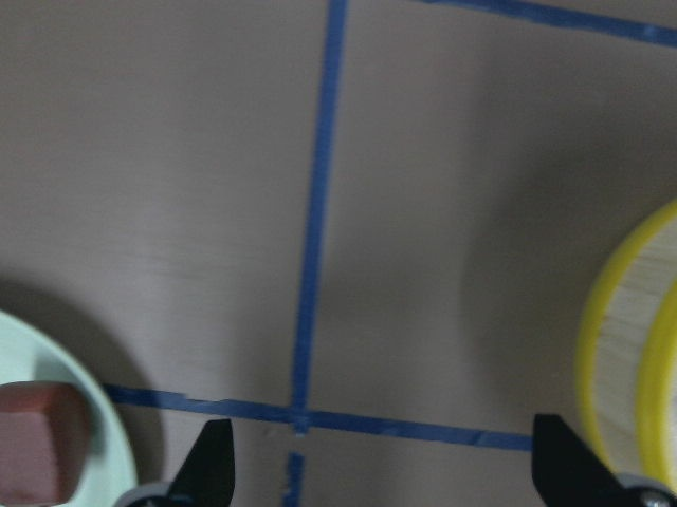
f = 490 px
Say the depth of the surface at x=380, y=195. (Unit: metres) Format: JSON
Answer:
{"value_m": 0.266}
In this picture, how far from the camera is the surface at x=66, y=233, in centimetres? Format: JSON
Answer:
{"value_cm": 26.2}
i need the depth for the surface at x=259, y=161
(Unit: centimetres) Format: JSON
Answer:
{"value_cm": 26.2}
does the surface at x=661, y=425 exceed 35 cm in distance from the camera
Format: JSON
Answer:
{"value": false}
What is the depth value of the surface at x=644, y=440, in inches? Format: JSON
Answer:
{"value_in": 8.8}
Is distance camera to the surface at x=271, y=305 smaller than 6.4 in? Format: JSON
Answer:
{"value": false}
